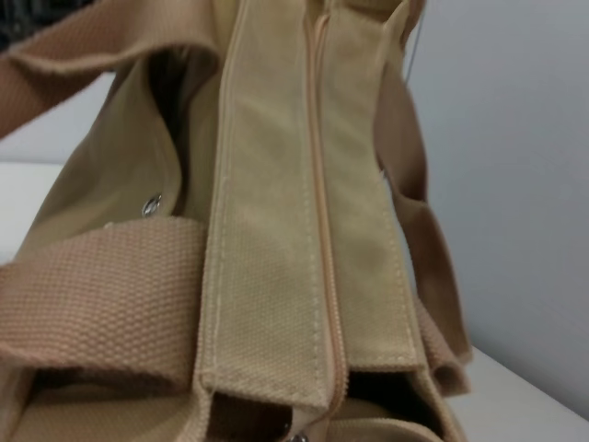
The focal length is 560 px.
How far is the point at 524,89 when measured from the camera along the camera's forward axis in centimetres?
48.3

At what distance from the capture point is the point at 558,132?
1.511ft

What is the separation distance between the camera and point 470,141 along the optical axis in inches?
20.74

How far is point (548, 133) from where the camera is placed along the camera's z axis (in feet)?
1.533

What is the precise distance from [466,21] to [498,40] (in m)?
0.042

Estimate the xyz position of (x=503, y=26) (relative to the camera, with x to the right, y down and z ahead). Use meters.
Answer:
(0.179, -0.173, 0.496)

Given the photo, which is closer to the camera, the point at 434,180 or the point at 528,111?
the point at 528,111

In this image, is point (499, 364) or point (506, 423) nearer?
point (506, 423)

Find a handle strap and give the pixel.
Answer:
(91, 275)

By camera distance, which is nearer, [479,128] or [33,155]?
[479,128]

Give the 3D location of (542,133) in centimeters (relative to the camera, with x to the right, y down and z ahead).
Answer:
(20.3, -7.4, 47.2)

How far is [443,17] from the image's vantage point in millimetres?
547

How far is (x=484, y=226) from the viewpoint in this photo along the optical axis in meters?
0.520

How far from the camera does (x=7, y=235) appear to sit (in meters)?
0.547

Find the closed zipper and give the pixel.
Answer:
(321, 212)

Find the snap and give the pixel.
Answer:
[152, 204]

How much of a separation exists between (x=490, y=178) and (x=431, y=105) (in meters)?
0.101

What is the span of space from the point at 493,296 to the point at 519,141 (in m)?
0.142

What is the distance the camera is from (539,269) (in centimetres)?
48.0

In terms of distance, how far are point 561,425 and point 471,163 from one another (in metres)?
0.236
